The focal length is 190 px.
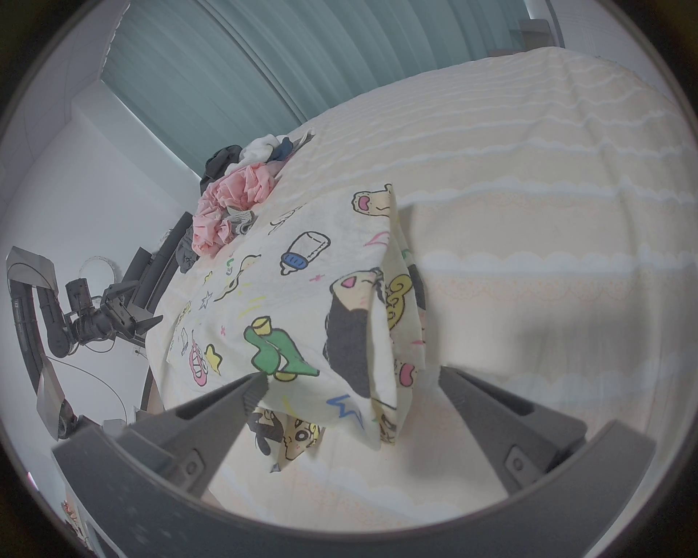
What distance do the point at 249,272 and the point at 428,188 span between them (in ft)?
0.584

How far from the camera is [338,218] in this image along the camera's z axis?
0.420 feet

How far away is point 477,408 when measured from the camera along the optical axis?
0.181 feet

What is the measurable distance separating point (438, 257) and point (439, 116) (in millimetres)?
299

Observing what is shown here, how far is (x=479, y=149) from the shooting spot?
16.0 cm

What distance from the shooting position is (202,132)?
125.1cm

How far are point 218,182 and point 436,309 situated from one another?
56.3cm

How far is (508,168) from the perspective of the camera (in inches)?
5.14

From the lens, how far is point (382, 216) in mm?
124

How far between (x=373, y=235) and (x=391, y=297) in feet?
0.126

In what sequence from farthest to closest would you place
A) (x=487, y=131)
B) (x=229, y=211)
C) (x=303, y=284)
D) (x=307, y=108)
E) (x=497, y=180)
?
(x=307, y=108)
(x=229, y=211)
(x=487, y=131)
(x=497, y=180)
(x=303, y=284)

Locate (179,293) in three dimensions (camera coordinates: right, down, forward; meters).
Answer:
(-0.535, 0.045, 0.469)

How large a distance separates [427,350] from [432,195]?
0.452 ft

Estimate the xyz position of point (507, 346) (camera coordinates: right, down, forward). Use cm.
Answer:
(8.8, 3.7, 8.2)

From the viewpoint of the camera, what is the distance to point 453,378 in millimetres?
73

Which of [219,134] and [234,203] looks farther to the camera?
[219,134]

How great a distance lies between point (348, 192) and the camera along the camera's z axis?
0.139 meters

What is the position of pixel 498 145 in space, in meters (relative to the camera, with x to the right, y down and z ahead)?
(0.170, -0.152, 0.149)

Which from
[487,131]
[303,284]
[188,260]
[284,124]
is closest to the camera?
[303,284]

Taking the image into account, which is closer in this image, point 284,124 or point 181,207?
point 284,124

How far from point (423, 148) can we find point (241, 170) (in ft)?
1.500

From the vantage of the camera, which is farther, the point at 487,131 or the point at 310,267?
the point at 487,131

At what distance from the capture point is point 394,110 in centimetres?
34.9
